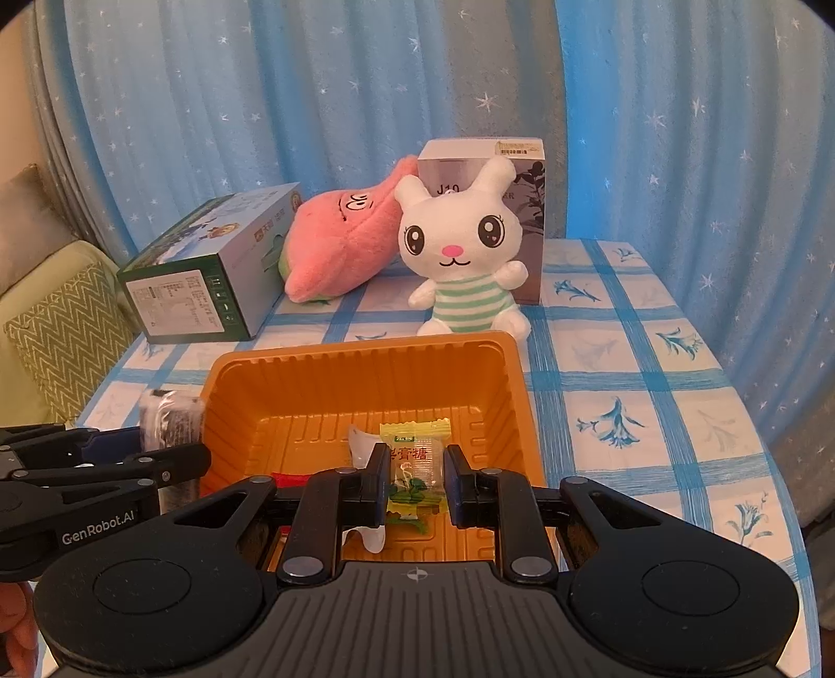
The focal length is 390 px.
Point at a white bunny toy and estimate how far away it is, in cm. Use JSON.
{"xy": [459, 241], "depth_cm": 33.9}
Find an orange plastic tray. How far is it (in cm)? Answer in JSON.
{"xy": [282, 410], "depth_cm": 35.8}
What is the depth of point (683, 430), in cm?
29.4
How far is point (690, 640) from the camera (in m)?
0.033
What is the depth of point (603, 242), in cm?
56.4
